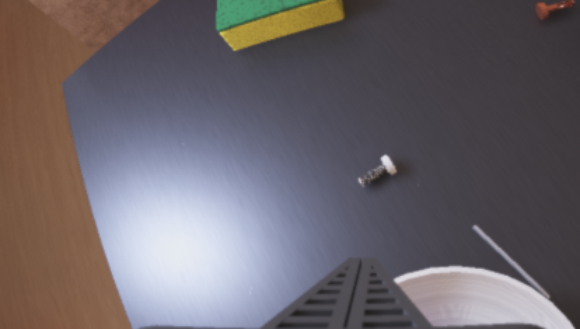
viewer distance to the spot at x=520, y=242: 0.306 m
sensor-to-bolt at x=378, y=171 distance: 0.353 m
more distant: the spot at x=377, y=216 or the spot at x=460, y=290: The spot at x=377, y=216
